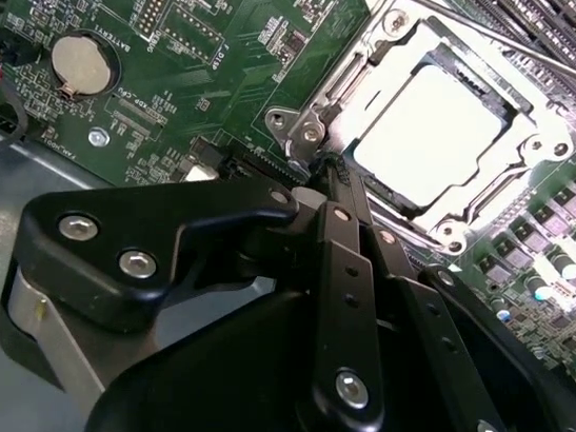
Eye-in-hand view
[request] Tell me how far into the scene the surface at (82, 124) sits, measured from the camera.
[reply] 16.4 centimetres
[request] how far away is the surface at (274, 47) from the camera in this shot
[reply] 14.6 centimetres
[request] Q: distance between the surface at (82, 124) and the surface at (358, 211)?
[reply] 11.2 centimetres
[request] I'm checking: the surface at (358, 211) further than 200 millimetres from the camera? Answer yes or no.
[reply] No
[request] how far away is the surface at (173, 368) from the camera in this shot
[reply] 6.5 centimetres
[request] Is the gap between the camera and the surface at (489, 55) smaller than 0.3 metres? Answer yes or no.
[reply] Yes
